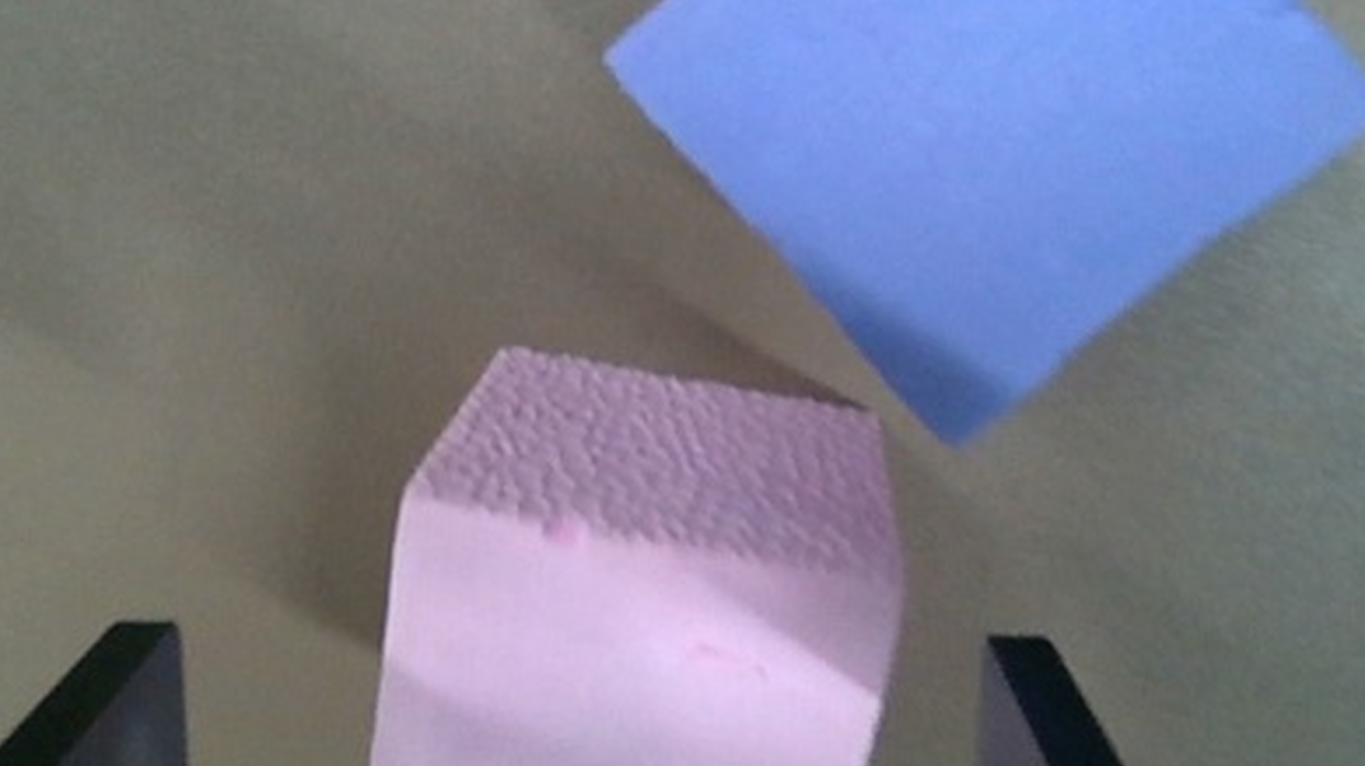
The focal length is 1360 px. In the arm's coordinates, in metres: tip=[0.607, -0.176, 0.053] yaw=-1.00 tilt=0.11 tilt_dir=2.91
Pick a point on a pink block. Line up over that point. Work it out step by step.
Pink block: at (645, 564)
Spot straight below the gripper: (583, 706)
Gap right in the picture ≈ 0.008 m
Gap up in the picture ≈ 0.020 m
Picture right, in the arm's axes = (cos(yaw), sin(yaw)) = (cos(-1.00), sin(-1.00)) = (0.540, -0.841)
Picture up, in the arm's axes = (-sin(yaw), cos(yaw)) = (0.841, 0.540)
Move = gap right × picture right + gap up × picture up = 0.008 × (0.540, -0.841) + 0.020 × (0.841, 0.540) = (0.021, 0.004) m
New position = tip + move = (0.607, -0.176) + (0.021, 0.004) = (0.628, -0.172) m
Distance to move = √(0.021² + 0.004²) = 0.021 m
Lined up to begin with (within 0.02 m)? 0.021 ≥ 0.02, so no
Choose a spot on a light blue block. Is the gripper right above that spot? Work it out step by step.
Light blue block: at (995, 71)
Spot straight below the gripper: (583, 706)
Gap right in the picture ≈ 0.047 m
Gap up in the picture ≈ 0.077 m
Picture right, in the arm's axes = (cos(yaw), sin(yaw)) = (cos(-1.00), sin(-1.00)) = (0.540, -0.841)
Picture up, in the arm's axes = (-sin(yaw), cos(yaw)) = (0.841, 0.540)
Move = gap right × picture right + gap up × picture up = 0.047 × (0.540, -0.841) + 0.077 × (0.841, 0.540) = (0.090, 0.002) m
New position = tip + move = (0.607, -0.176) + (0.090, 0.002) = (0.697, -0.174) m
Distance to move = √(0.090² + 0.002²) = 0.090 m
Lined up (within 0.02 m)? 0.090 ≥ 0.02, so no
